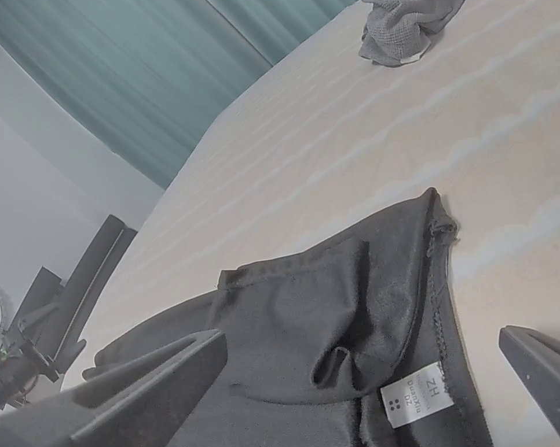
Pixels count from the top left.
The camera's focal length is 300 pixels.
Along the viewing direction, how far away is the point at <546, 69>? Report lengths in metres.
0.13

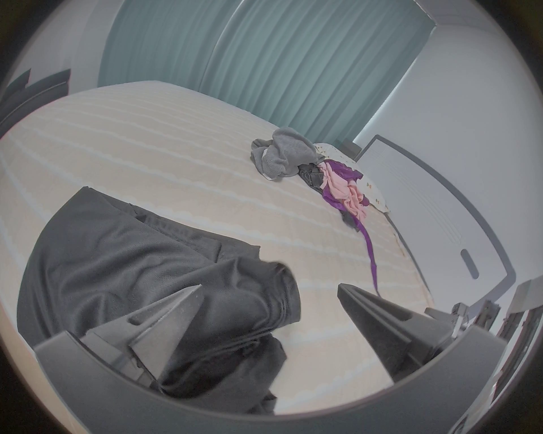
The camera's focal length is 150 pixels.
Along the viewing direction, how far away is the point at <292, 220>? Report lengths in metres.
0.30

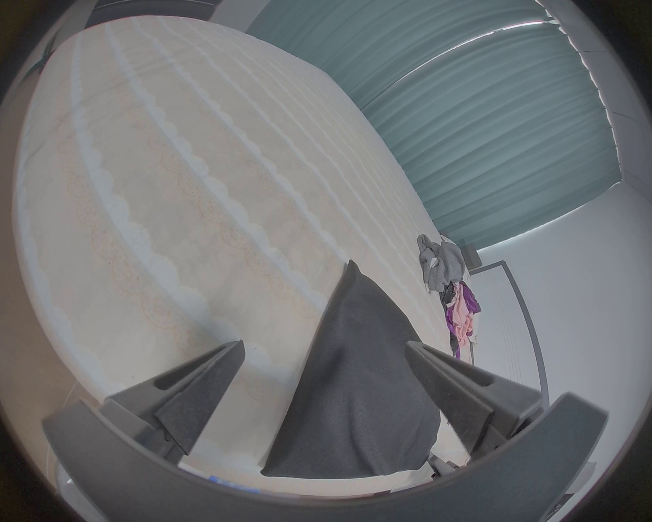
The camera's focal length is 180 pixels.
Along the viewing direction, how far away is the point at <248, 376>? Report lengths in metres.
0.10

